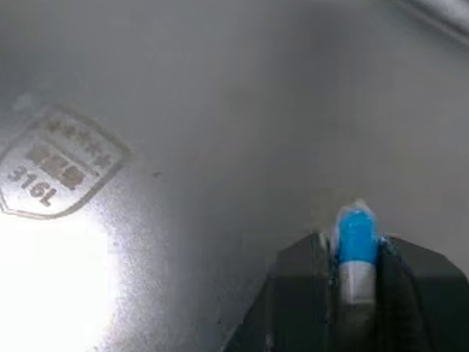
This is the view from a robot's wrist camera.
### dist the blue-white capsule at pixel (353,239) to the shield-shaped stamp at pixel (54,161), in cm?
6.1 cm.

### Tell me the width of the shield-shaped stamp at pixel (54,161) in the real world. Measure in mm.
24 mm.

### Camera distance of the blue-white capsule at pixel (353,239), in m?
0.100 m.

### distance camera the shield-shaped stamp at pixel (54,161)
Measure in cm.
10.8 cm.

